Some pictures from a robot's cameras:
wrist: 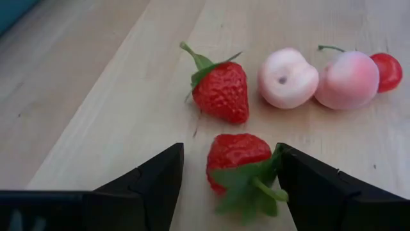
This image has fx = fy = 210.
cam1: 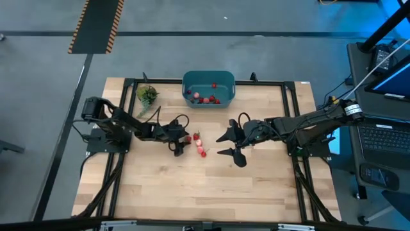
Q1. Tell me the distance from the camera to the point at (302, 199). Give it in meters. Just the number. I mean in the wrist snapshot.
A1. 0.074

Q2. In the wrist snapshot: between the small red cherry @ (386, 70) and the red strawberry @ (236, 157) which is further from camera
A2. small red cherry

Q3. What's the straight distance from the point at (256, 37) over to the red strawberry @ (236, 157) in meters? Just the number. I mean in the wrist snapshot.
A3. 0.111

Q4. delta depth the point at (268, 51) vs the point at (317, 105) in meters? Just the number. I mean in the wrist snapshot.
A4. 0.022

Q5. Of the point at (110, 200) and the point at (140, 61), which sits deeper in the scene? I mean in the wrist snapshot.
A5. point at (140, 61)

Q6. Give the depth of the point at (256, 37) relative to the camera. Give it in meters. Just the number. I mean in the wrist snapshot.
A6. 0.163

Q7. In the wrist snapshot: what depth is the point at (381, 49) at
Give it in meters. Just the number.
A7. 0.161

